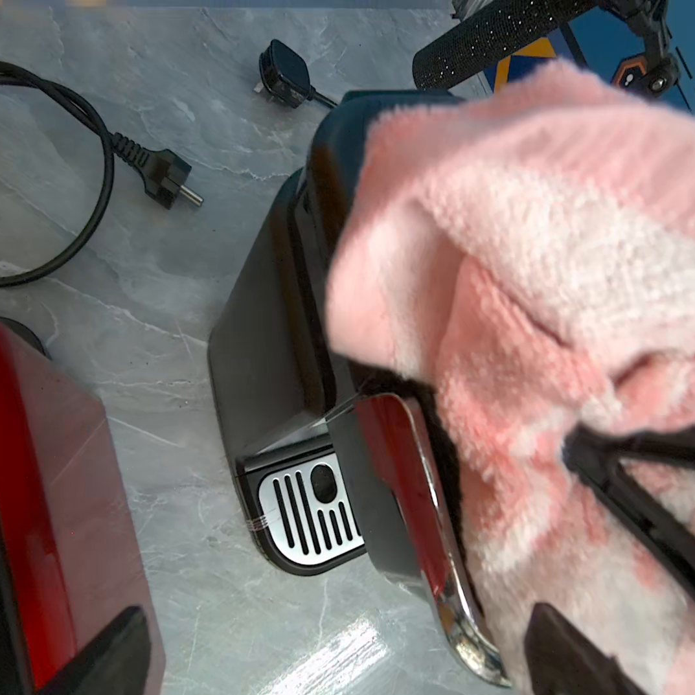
1. Which is the shorter reach from the fingertips, the pink cloth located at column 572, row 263 or the black plug located at column 162, row 168?
The pink cloth.
